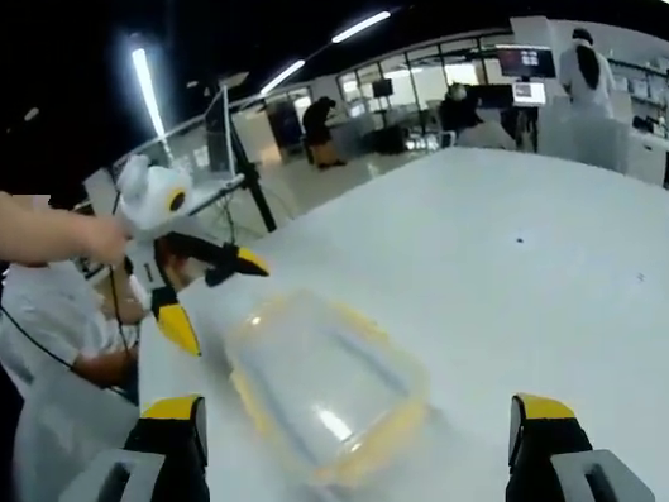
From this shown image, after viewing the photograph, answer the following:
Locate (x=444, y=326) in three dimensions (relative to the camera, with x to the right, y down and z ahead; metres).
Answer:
(0.117, 0.080, 0.261)

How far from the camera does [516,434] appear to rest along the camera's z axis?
0.216ft

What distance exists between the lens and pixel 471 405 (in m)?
0.176

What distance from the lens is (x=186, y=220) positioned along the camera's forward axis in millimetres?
290

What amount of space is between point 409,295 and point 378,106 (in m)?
4.761

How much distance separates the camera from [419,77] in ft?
12.606

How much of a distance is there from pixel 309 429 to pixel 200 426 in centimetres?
16.2

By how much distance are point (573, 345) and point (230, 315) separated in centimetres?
46.4

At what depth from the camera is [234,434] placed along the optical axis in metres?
0.214

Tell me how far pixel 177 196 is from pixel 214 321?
0.239 meters

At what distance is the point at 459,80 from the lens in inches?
139.77

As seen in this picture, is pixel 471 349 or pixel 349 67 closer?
pixel 471 349

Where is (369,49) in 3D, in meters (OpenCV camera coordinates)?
(0.577, -3.931, 4.090)

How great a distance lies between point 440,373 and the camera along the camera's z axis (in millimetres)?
215

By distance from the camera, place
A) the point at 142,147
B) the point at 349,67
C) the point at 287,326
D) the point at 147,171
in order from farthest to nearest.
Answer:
the point at 349,67 → the point at 142,147 → the point at 287,326 → the point at 147,171

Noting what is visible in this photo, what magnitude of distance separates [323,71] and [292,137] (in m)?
1.495

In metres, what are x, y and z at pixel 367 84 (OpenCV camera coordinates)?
(0.558, -3.245, 4.427)

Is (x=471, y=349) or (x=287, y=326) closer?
(x=471, y=349)

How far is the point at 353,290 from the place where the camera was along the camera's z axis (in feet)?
1.192

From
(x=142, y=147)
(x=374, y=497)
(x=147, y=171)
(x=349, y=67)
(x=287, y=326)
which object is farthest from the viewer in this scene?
(x=349, y=67)

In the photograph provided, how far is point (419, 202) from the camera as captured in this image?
22.01 inches

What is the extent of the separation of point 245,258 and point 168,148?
16.953 ft

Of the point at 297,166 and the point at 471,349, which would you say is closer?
the point at 471,349
